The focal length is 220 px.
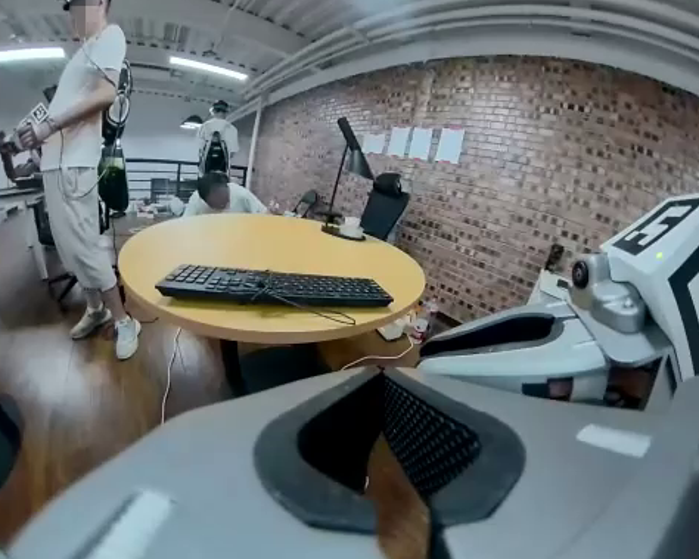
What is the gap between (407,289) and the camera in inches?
23.08

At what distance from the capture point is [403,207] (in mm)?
1484

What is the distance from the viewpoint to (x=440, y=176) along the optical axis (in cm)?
170.1

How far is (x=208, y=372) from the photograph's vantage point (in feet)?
3.58

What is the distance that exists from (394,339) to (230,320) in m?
1.41

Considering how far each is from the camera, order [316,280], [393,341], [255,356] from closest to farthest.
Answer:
[316,280] < [255,356] < [393,341]

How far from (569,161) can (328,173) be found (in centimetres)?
263.5

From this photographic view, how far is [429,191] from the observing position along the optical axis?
1796 mm

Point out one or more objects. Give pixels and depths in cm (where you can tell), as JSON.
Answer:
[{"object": "brick wall", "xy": [571, 165], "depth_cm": 95.9}, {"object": "person", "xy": [84, 154]}]

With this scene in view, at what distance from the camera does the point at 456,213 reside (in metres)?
1.66

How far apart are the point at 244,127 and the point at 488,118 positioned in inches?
227.75

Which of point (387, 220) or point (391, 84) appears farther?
point (391, 84)

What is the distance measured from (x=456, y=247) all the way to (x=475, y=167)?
2.237 ft

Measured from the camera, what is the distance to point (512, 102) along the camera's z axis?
1.12 meters

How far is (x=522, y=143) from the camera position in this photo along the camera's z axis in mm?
1163

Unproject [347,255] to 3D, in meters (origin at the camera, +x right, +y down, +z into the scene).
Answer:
(-0.009, -0.081, 0.762)

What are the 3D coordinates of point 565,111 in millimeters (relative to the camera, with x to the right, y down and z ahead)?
(1493, -1173, 868)

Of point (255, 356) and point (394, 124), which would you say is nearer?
point (255, 356)
